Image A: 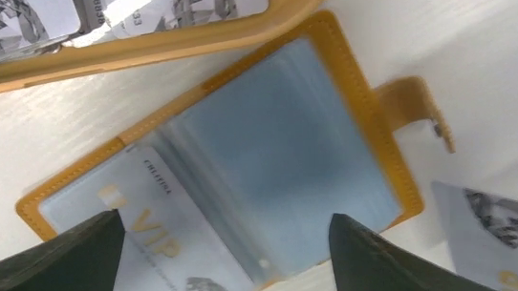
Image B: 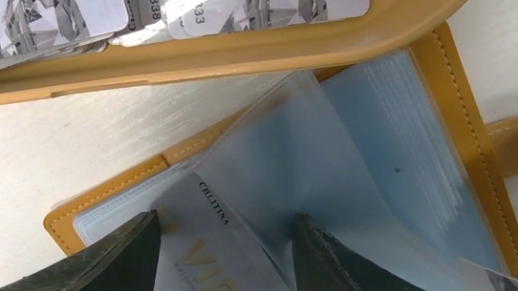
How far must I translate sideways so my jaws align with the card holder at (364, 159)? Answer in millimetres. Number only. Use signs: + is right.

+44

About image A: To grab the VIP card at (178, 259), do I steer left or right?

left

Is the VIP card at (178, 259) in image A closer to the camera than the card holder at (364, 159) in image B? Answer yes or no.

No.

